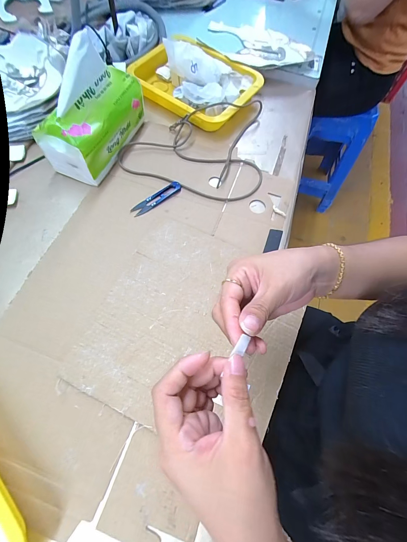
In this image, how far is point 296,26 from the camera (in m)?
0.753

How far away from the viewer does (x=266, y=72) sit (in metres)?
0.594

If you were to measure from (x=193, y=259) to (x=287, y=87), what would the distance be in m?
0.499

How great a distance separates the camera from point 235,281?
232 millimetres

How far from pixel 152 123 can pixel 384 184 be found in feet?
4.649

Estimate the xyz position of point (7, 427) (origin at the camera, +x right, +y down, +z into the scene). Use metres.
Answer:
(-0.245, 0.195, 0.329)

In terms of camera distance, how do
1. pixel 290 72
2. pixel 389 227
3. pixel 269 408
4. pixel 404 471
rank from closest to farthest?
1. pixel 404 471
2. pixel 269 408
3. pixel 290 72
4. pixel 389 227

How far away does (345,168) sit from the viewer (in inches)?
44.96

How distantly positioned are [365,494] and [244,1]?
1.099m

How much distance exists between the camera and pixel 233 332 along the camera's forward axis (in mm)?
201

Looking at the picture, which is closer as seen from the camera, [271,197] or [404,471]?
[404,471]

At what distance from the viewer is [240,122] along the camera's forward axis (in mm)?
556

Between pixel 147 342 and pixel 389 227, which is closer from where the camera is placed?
pixel 147 342

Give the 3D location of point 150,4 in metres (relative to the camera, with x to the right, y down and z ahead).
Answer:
(-0.128, -0.642, 0.632)

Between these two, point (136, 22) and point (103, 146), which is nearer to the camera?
point (103, 146)

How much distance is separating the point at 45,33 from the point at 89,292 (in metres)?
0.600

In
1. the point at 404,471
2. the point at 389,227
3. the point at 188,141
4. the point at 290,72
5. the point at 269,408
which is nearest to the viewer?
the point at 404,471

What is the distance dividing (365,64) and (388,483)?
106.3 cm

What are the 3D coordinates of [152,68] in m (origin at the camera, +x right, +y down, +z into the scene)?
(-0.114, -0.454, 0.589)

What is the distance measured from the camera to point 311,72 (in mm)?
612

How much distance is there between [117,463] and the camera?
0.318 m

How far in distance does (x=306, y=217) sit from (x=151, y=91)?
3.384 ft

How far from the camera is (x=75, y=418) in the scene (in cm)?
33.5
